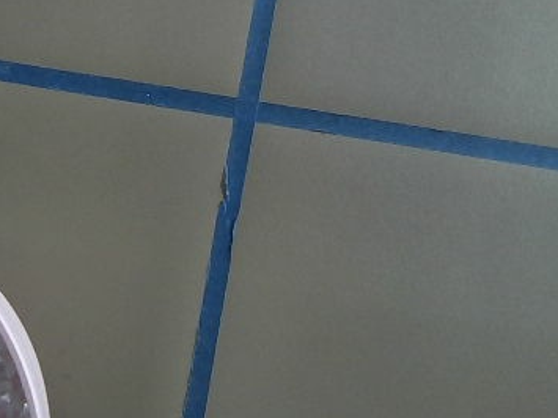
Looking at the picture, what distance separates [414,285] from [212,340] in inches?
3.83

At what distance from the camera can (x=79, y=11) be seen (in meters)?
0.34

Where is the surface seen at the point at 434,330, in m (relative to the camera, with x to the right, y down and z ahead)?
(0.071, 0.056, 0.350)

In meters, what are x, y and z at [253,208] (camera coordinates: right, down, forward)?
(-0.012, 0.000, 0.345)

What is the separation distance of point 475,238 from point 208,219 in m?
0.12

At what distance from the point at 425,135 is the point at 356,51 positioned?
5.1 centimetres

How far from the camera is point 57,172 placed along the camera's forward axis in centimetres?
33.9

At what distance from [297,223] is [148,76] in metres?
0.10

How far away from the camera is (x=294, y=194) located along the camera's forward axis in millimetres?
346

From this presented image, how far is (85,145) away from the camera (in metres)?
0.34

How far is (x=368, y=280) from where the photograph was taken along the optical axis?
13.71 inches

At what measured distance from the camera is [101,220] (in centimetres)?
34.1

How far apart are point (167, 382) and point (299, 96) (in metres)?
0.15

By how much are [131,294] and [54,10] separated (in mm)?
142

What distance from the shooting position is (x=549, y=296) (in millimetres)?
353

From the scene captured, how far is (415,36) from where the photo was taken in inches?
13.74

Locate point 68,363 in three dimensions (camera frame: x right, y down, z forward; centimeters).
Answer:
(-10.0, 7.4, 34.0)

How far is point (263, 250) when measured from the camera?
1.133ft
